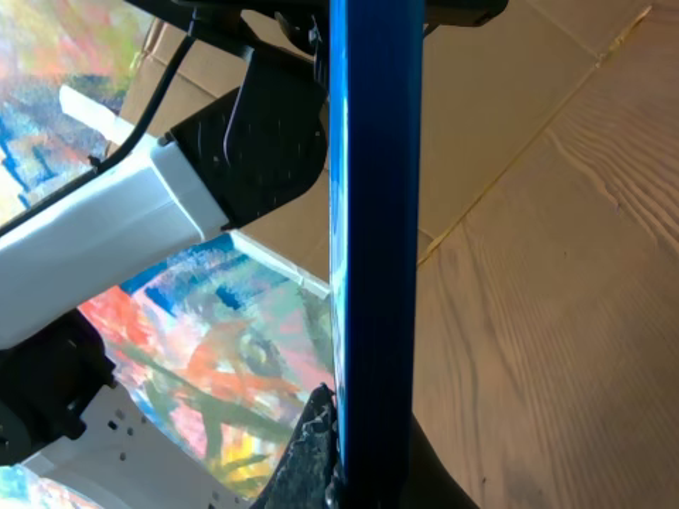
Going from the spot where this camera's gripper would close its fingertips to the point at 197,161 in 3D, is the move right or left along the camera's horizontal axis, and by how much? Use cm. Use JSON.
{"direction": "left", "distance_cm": 6.7}

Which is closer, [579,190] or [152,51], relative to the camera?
[579,190]

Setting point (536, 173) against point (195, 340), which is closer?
point (536, 173)

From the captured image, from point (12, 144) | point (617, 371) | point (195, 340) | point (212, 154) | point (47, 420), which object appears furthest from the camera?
point (195, 340)

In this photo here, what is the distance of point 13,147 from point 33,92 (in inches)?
4.72

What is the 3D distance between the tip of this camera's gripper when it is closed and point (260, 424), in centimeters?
115.2

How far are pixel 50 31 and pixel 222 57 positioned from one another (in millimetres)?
315

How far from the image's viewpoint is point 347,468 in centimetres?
6.1

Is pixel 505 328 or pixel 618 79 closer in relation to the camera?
pixel 505 328

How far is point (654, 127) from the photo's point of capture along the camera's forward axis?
1.582 ft

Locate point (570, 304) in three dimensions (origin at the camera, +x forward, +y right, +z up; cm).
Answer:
(45.2, 23.0, -5.0)

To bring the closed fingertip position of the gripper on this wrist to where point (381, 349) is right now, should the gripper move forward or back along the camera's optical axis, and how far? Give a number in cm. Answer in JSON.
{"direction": "back", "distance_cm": 4.0}

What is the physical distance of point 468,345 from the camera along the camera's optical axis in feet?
1.882

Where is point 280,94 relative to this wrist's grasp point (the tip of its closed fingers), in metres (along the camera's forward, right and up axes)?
(0.102, -0.026, 0.104)

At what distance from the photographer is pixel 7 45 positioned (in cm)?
77.1

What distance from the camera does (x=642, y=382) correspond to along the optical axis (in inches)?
13.34

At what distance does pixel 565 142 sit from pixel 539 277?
0.763ft

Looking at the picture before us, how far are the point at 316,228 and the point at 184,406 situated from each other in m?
0.631

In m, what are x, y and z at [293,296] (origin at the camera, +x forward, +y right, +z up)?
(0.956, -0.095, -0.086)

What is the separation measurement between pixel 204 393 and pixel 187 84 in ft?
2.414

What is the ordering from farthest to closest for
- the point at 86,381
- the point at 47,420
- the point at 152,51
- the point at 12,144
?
the point at 12,144 → the point at 152,51 → the point at 86,381 → the point at 47,420

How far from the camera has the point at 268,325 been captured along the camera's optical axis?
1001 mm

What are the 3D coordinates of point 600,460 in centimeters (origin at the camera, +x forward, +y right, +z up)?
(33.6, 19.3, -15.2)

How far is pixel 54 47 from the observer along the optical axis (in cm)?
76.6

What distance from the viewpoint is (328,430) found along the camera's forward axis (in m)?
0.073

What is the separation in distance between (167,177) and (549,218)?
19.20 inches

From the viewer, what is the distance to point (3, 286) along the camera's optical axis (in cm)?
25.4
